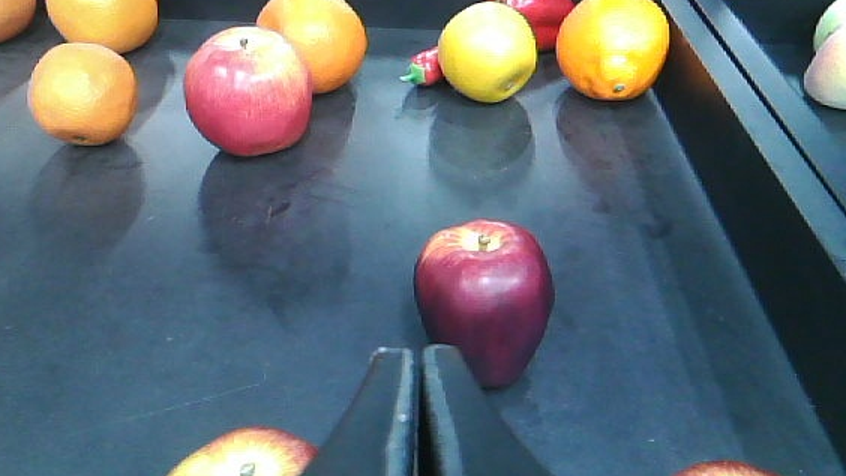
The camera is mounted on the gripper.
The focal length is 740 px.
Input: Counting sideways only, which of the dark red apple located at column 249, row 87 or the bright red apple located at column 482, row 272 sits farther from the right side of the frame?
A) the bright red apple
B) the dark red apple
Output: B
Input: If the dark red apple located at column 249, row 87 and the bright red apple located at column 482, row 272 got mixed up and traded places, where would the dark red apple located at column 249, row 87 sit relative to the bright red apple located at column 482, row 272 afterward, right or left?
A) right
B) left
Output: A
